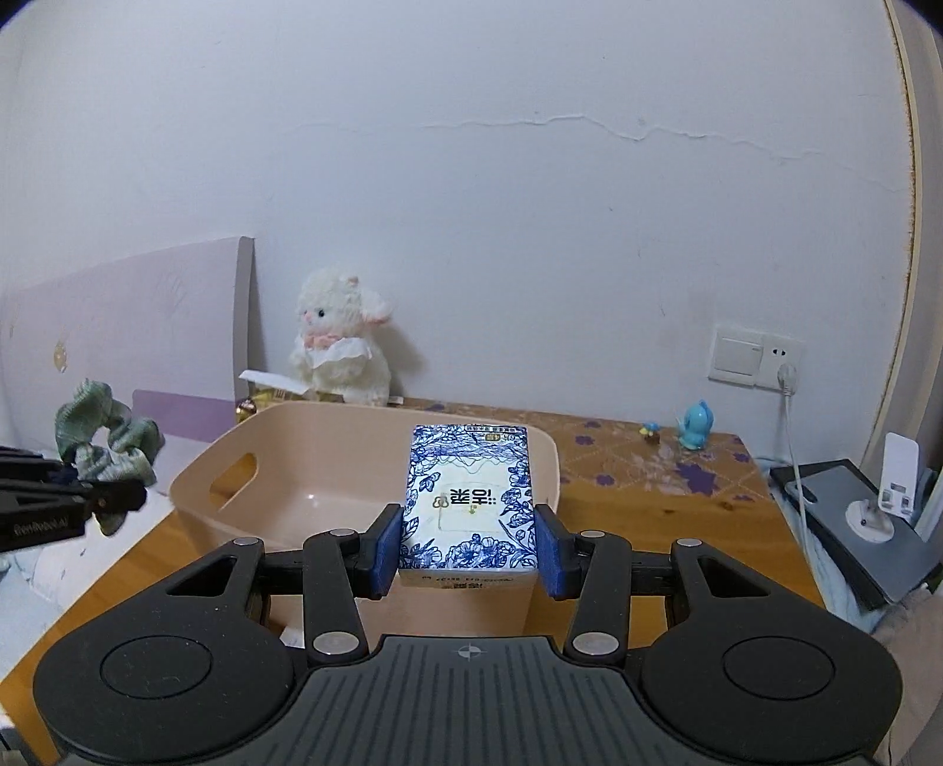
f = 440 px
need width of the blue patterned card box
0.040 m.
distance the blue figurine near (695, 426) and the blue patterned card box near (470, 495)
0.558 m.
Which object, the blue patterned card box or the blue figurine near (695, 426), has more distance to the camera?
The blue figurine.
